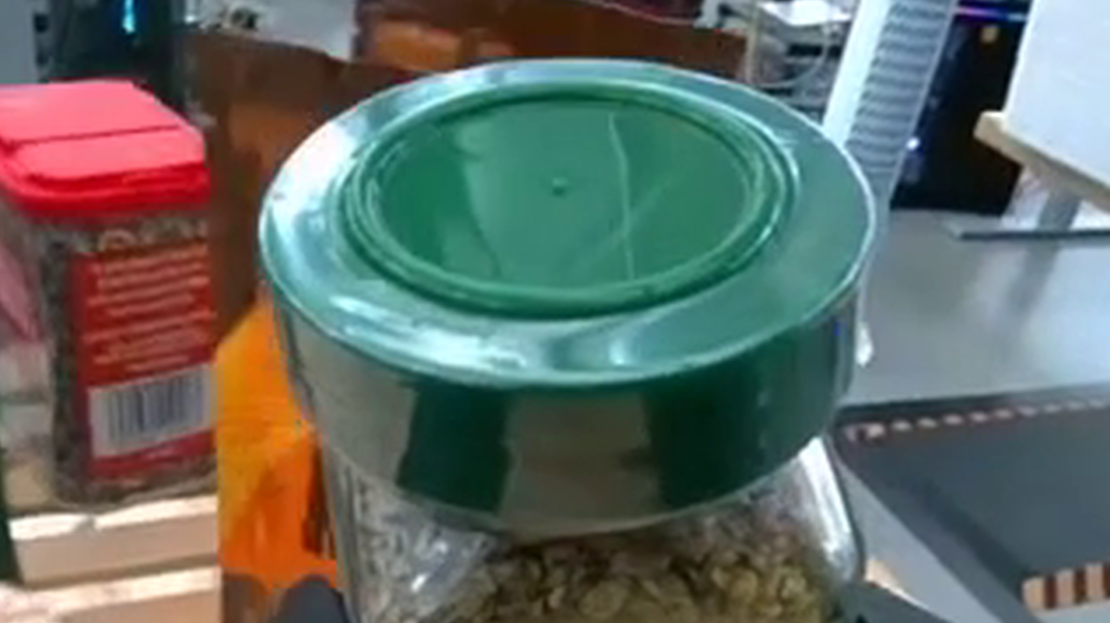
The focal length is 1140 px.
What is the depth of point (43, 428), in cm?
26.1
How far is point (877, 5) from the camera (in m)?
1.955
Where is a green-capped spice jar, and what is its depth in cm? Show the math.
Position in the image: (572, 229)
Edge pixels: (343, 586), (830, 472)
Span in the image = √((830 - 343)² + (586 - 472)²) = 500 px
True span ≈ 4.1 cm
Depth = focal length × true span / span in the image = 1140 × 4.1 / 500 = 9.3 cm
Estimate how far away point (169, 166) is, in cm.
23.6
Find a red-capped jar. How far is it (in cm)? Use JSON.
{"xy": [89, 166], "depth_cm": 23.0}
